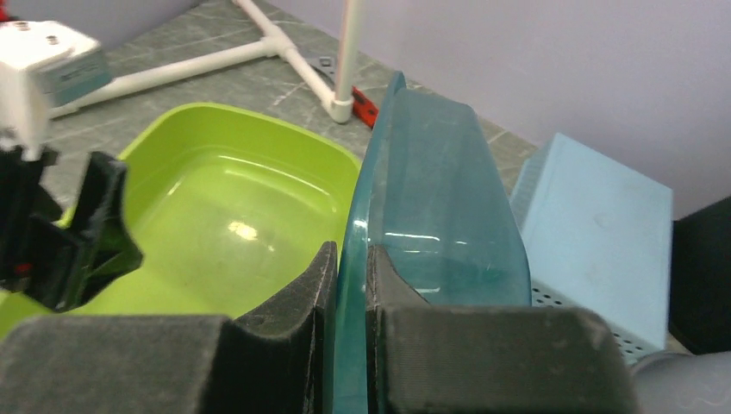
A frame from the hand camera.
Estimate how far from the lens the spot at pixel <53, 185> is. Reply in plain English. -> The camera is 47.5 centimeters from the spot at pixel <53, 185>.
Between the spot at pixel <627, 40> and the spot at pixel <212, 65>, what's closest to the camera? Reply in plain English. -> The spot at pixel <627, 40>, I think.
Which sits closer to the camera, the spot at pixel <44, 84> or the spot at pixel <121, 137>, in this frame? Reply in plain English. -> It's the spot at pixel <44, 84>.
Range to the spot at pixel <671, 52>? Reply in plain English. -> 49.3 centimeters or so.
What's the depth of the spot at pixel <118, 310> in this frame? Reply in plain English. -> 41.1 centimeters or so.
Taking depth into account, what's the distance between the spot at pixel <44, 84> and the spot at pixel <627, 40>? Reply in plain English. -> Roughly 63.2 centimeters in a straight line.
